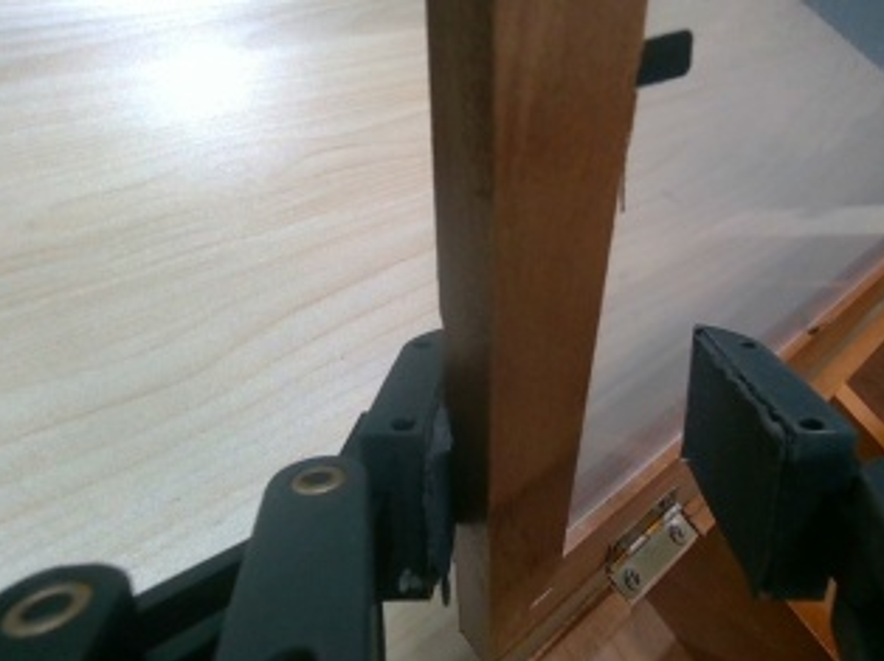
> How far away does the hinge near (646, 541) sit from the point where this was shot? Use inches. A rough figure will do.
5 in
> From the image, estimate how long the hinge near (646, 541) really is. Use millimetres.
21 mm
